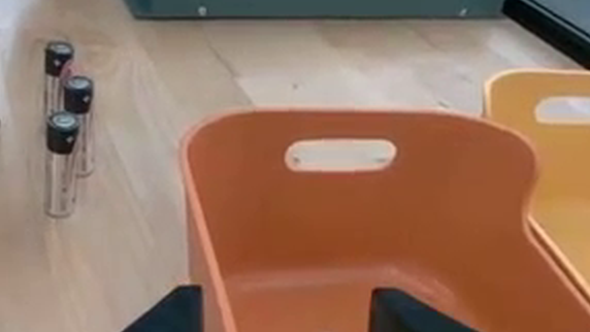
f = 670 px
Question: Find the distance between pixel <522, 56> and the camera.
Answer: Around 22 in.

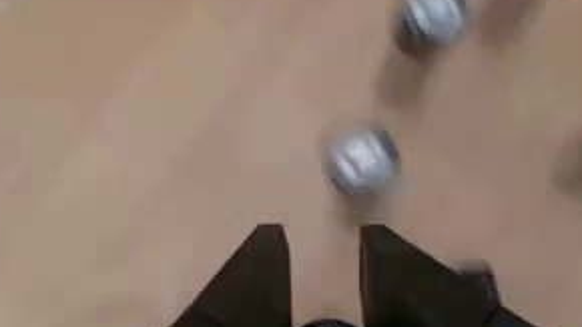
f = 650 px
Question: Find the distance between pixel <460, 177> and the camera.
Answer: Around 7 in.

